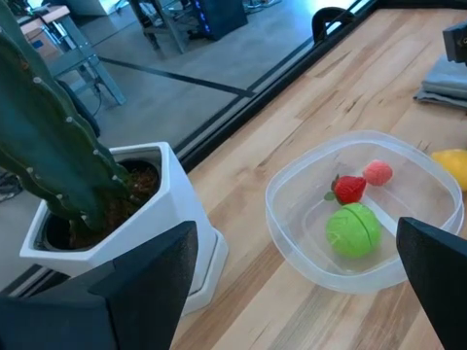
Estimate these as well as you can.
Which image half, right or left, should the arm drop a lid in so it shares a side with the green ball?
Right.
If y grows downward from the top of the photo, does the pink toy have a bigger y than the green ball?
No.
